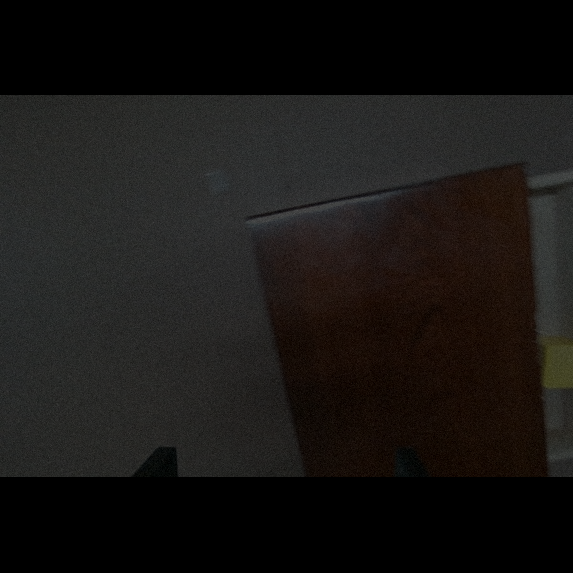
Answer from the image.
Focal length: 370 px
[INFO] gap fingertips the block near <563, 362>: 38.7cm
